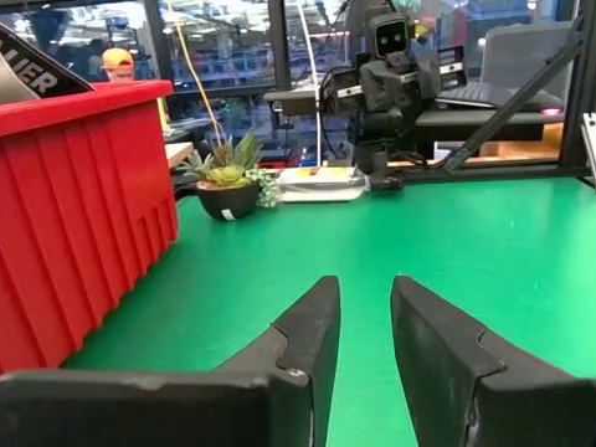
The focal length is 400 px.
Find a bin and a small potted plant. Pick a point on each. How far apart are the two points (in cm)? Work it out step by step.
Bin: pixel (49, 217), depth ≈ 30.5 cm
Small potted plant: pixel (236, 188), depth ≈ 61.8 cm
Gap across the image ≈ 9.6 cm
Depth gap = 61.8 − 30.5 = 31.3 cm
Total distance = √(gap across the image² + depth gap²) = √(9.6² + 31.3²) = 32.7 cm
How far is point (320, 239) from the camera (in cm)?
55.5
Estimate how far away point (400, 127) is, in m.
0.70
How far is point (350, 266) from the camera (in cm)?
47.9
